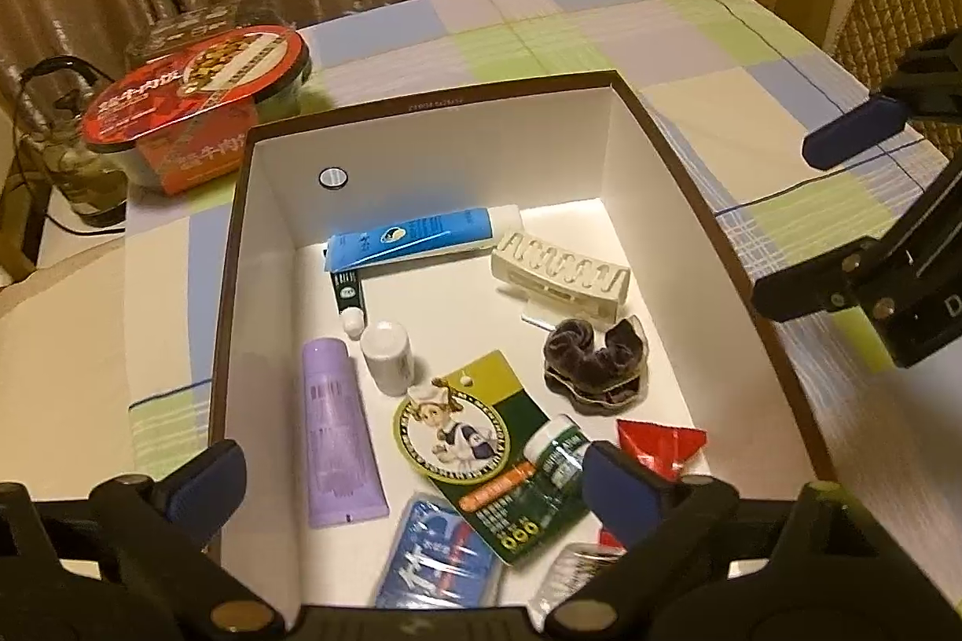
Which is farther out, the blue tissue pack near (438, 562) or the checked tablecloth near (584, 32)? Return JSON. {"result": "checked tablecloth"}
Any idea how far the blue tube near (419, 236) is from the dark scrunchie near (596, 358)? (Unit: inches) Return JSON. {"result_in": 6.0}
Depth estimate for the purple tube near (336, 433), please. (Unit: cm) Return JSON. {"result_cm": 32.5}
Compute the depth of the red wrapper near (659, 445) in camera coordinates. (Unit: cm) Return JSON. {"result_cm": 28.1}
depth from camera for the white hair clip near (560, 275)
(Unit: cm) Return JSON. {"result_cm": 34.5}
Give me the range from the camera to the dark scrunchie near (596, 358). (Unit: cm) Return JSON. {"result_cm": 31.7}
